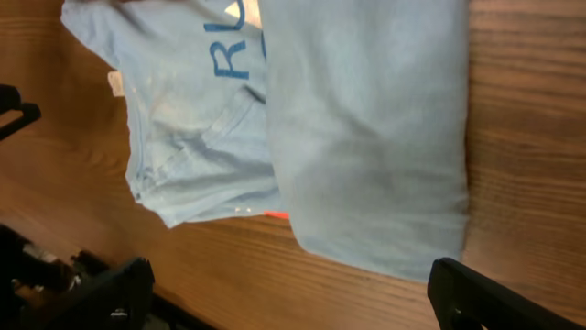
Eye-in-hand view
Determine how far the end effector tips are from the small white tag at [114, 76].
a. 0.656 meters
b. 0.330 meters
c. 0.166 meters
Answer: b
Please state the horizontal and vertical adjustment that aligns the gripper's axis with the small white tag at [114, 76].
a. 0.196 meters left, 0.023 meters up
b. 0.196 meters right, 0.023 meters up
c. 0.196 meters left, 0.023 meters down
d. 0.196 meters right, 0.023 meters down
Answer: a
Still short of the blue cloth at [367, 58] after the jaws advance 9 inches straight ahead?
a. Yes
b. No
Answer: b
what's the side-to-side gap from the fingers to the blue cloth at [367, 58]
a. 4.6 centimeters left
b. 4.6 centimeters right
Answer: b
